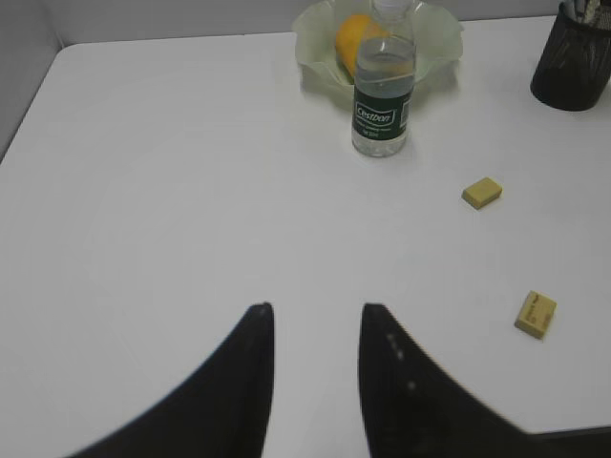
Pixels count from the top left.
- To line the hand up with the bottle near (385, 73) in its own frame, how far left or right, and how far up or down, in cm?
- To center the bottle near (385, 73) on the tool axis, the gripper moves 6.9 centimetres to the right and 3.5 centimetres up.
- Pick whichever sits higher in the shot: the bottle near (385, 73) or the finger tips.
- The bottle near (385, 73) is higher in the shot.
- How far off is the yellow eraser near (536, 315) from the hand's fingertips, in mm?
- Roughly 305 millimetres.
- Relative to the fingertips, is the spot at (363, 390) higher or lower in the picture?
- In the picture, the spot at (363, 390) appears lower than the fingertips.
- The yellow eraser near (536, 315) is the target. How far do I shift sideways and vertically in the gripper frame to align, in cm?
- It's 17.4 centimetres to the right and 13.3 centimetres down.
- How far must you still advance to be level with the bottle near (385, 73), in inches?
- About 13.8 inches along the axis.
